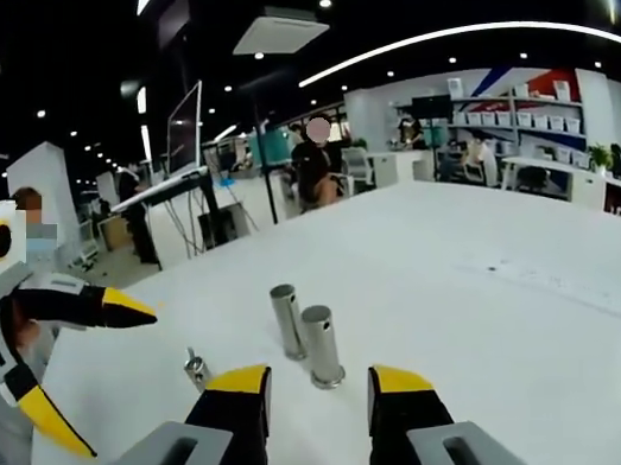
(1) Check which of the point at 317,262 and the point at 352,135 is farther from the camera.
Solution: point at 352,135
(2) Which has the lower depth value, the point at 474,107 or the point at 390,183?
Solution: point at 390,183
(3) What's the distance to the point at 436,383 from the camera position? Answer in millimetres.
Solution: 139
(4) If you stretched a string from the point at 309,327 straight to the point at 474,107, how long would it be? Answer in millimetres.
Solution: 5579
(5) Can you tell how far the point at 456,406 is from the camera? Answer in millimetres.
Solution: 116
